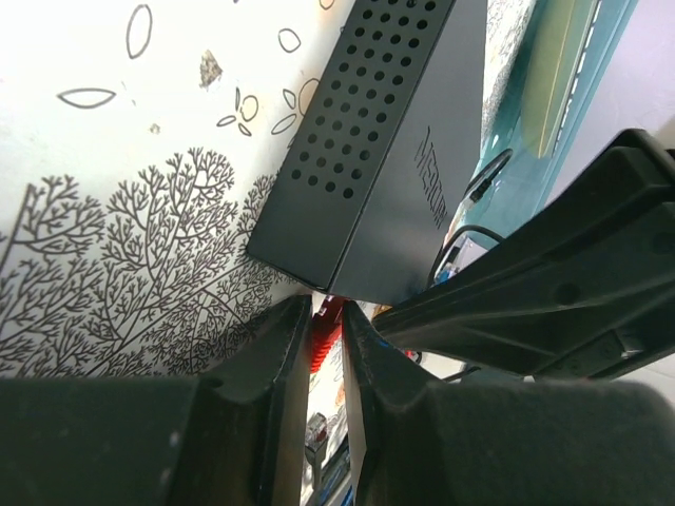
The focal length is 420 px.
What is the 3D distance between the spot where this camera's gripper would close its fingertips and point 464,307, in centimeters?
5.8

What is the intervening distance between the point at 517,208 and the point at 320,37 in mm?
510

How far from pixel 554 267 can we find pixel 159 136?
14.2cm

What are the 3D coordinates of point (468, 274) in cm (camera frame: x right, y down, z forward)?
(5.8, 0.7, 17.1)

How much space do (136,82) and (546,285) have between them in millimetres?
147

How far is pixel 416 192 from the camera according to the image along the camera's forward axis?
0.137 m

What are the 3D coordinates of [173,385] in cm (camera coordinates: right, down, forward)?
(-1.2, 1.0, 3.3)

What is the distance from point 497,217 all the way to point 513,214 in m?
0.021

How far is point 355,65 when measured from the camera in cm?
10.3

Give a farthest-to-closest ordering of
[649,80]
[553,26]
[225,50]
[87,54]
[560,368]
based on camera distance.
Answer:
[649,80]
[553,26]
[560,368]
[225,50]
[87,54]

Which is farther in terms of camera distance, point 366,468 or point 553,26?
point 553,26

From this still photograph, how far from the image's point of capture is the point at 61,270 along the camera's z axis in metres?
0.062

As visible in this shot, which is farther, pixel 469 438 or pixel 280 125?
pixel 280 125

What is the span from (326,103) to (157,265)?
0.057 m

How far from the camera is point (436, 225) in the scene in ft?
0.634

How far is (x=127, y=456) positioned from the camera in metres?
0.030

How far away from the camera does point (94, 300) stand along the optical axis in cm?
7.0

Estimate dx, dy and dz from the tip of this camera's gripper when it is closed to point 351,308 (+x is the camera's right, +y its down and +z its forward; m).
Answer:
(0.008, -0.002, -0.022)

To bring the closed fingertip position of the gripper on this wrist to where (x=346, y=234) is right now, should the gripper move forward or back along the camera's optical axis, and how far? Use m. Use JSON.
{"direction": "back", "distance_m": 0.051}

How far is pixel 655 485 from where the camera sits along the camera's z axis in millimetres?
28

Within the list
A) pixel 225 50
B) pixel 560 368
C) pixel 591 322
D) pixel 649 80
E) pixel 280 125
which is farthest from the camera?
pixel 649 80

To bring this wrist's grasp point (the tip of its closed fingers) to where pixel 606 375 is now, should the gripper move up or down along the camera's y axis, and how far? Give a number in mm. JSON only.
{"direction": "down", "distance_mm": 32}

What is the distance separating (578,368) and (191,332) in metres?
0.160

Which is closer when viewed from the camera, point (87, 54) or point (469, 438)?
point (469, 438)

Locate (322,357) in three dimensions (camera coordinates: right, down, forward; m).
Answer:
(-0.003, 0.039, 0.158)

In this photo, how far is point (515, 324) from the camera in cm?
17.8

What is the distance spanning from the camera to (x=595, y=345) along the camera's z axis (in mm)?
165
